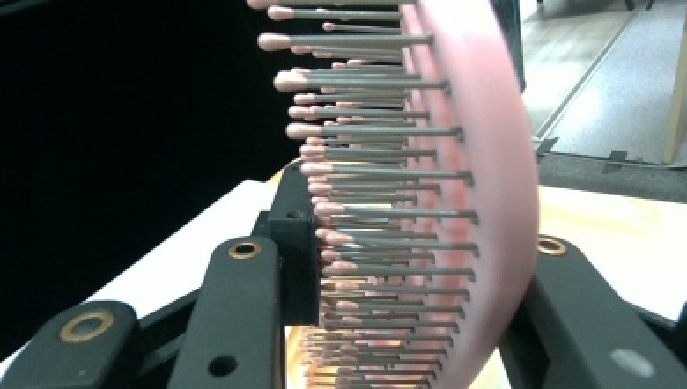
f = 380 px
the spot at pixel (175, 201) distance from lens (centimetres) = 108.2
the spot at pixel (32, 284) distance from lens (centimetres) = 94.2
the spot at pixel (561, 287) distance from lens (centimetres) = 6.5
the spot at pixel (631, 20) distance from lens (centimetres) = 239.9
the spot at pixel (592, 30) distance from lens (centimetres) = 247.2
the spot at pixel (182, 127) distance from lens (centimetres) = 104.7
